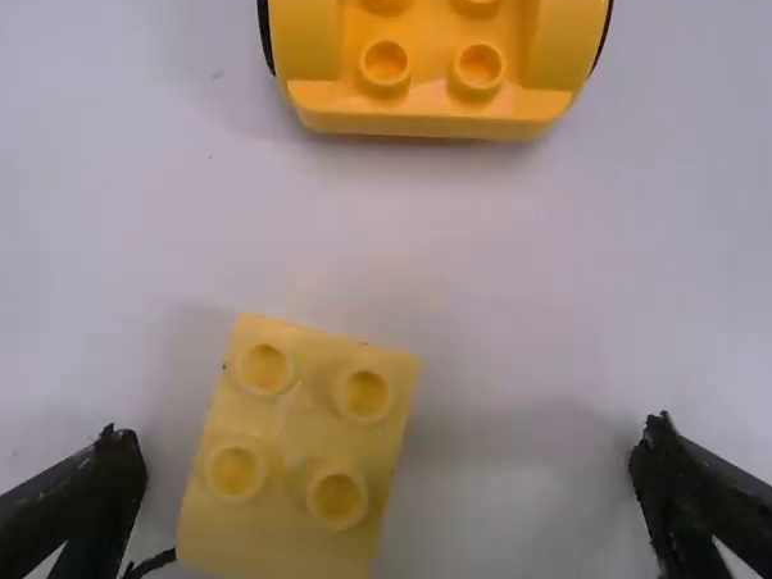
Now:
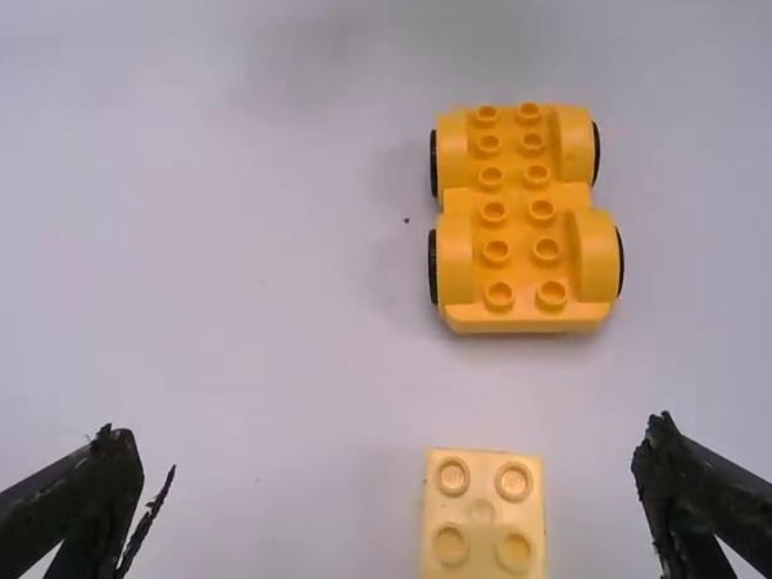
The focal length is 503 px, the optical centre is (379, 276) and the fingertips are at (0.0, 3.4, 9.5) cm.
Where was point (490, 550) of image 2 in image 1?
[298, 490]
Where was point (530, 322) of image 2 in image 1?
[433, 119]
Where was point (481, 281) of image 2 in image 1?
[354, 36]
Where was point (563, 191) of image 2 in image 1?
out of view
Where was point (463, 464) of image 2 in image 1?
[285, 355]
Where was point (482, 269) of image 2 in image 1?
[359, 14]
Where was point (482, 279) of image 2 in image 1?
[357, 34]
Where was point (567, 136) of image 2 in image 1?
out of view
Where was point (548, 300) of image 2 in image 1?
[469, 80]
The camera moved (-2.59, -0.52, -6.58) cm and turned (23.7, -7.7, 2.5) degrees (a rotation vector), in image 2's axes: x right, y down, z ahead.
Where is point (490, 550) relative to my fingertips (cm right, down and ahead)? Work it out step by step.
Same point in image 1: (298, 490)
Lens distortion: small
Corrected for the turn = (298, 490) rotated by (-23.7, 7.7, -2.5) degrees = (370, 808)
Disparity in y = 808 - 550 = 258 px
Pixels from centre = 808 - 276 = 532 px
Depth = (focal length * move down - pixels from centre * move ahead) / disparity = (503 * (-0.52) - 532 * (-6.58)) / 258 = (-261.56 - (-3500.56)) / 258 = 3239 / 258 = 12.6 cm
Right of the camera = (x - centre x) * depth / focal length = (490 - 379) * 12.6 / 503 = 2.8 cm
Down from the camera = (y - centre y) * depth / focal length = (550 - 276) * 12.6 / 503 = 6.9 cm
Offset = (right, down, depth) - fingertips = (2.8, 6.9, 12.6) - (0.0, 3.4, 9.5) = (2.8, 3.5, 3.1) cm
Between the fingers? no
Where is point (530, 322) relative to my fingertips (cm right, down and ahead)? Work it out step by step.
Same point in image 1: (433, 119)
Lens distortion: small
Corrected for the turn = (433, 119) rotated by (-23.7, 7.7, -2.5) degrees = (498, 328)
Disparity in x = 498 - 530 = -32 px
Pixels from centre = 498 - 379 = 119 px
Depth = (focal length * move right - pixels from centre * move ahead) / disparity = (503 * (-2.59) - 119 * (-6.58)) / (-32) = (-1302.77 - (-783.02)) / (-32) = -519.75 / (-32) = 16.2 cm
Right of the camera = (x - centre x) * depth / focal length = (530 - 379) * 16.2 / 503 = 4.9 cm
Down from the camera = (y - centre y) * depth / focal length = (322 - 276) * 16.2 / 503 = 1.5 cm
Offset = (right, down, depth) - fingertips = (4.9, 1.5, 16.2) - (0.0, 3.4, 9.5) = (4.9, -1.9, 6.7) cm
Between the fingers? no
